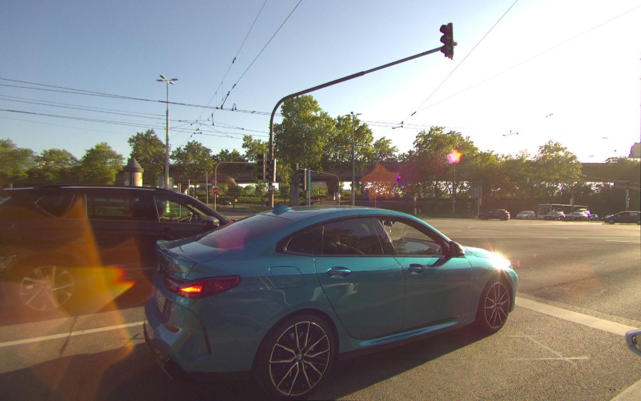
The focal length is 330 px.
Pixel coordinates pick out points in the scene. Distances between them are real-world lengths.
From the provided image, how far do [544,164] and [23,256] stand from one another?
3720 inches

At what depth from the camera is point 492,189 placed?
215ft

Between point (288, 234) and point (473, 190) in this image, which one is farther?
point (473, 190)

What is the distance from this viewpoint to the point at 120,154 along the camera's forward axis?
77148 mm

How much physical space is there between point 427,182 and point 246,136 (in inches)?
1565

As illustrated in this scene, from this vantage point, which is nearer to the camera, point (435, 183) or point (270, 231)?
point (270, 231)

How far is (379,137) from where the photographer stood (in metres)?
78.0

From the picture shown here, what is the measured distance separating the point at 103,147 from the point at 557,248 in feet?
280

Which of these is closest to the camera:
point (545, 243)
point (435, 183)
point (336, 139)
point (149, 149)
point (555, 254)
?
point (555, 254)

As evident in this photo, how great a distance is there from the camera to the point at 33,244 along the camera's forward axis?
408cm

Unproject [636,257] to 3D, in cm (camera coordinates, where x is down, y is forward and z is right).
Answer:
(153, 964, 919)

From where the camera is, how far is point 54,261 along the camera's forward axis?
4.26 m

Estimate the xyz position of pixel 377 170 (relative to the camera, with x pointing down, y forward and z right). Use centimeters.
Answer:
(-753, 7906, 1320)

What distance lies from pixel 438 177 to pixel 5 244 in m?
70.4

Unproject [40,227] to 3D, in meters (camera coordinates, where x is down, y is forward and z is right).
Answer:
(0.30, 4.21, -3.62)

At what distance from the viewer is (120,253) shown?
184 inches

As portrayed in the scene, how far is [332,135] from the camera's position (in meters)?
54.0

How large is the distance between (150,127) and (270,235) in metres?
77.0

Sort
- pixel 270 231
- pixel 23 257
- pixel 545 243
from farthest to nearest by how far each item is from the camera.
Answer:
pixel 545 243, pixel 23 257, pixel 270 231

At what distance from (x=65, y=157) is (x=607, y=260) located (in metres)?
100

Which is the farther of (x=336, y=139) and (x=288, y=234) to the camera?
(x=336, y=139)

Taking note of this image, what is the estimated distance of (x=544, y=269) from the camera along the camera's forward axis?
7541 mm

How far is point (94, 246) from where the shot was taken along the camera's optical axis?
4.46 meters
